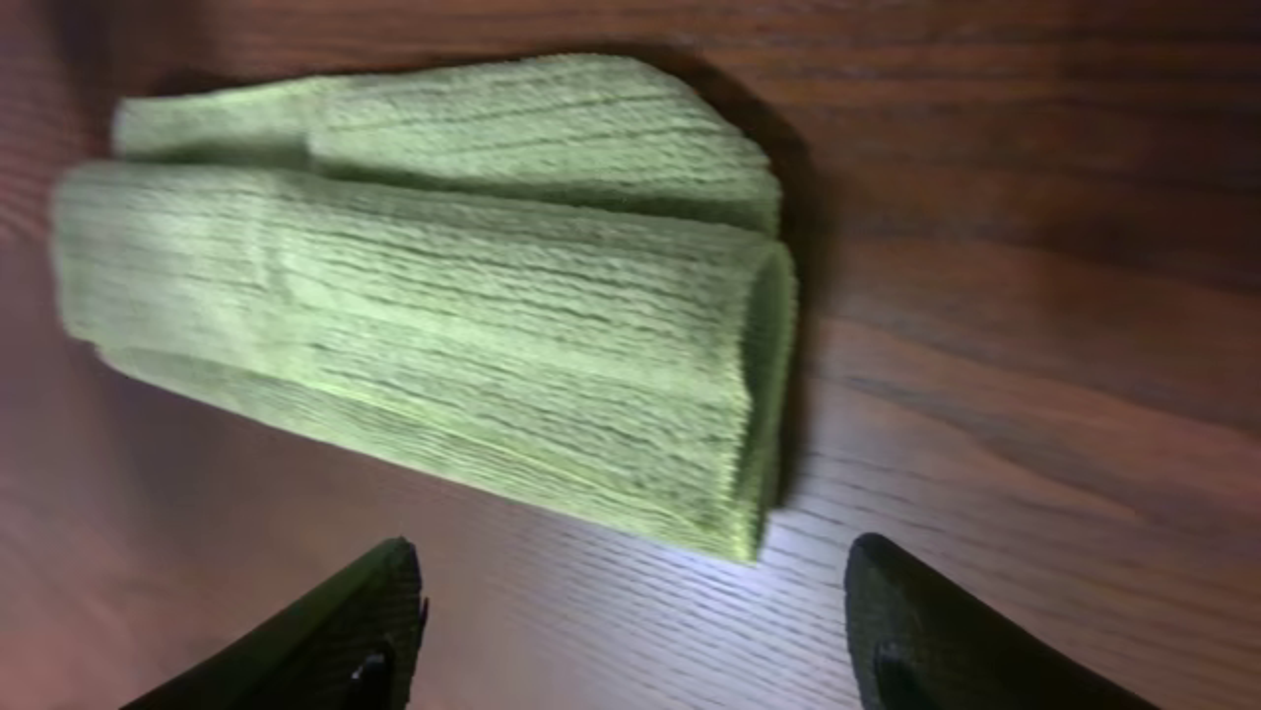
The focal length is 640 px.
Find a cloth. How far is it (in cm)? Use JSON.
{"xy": [527, 346], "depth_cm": 15.9}
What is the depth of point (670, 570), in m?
0.184
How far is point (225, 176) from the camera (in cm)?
21.1
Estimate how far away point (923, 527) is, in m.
0.147
